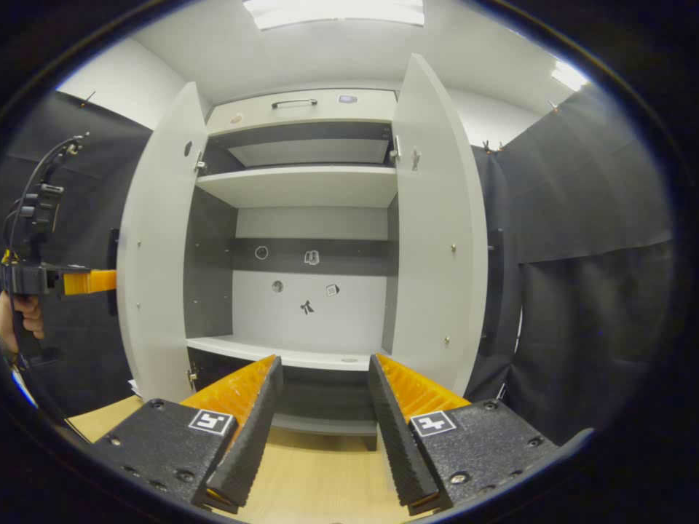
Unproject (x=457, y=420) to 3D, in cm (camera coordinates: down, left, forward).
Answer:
(6.7, -4.4, 6.2)

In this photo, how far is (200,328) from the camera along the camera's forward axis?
1.774 feet

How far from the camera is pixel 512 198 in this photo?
1001 millimetres

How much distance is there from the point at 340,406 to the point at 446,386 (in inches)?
19.72

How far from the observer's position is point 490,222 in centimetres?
102.2

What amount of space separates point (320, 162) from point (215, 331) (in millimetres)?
715

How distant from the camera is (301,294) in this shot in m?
0.75

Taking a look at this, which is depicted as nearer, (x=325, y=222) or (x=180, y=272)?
(x=180, y=272)

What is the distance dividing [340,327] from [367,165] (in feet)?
2.03

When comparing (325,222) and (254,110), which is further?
(325,222)

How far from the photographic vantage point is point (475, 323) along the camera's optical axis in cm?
17.1

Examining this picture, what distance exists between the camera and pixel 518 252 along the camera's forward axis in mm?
974

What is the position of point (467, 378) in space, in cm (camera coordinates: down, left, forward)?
(11.7, -11.0, 16.7)

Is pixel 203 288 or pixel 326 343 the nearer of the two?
pixel 203 288

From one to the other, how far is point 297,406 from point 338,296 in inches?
16.24

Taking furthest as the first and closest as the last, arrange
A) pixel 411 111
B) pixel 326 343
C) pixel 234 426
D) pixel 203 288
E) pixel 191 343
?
pixel 326 343 > pixel 203 288 > pixel 191 343 > pixel 411 111 > pixel 234 426

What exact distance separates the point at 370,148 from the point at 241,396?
27.26 inches

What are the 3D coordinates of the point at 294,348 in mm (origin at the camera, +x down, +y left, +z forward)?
(286, 154, 620)

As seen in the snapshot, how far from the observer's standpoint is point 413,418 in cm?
6.9

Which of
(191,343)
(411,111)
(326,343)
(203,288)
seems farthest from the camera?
(326,343)

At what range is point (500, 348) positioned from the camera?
0.95 metres

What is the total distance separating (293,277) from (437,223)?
58.3 cm

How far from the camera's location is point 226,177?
18.07 inches
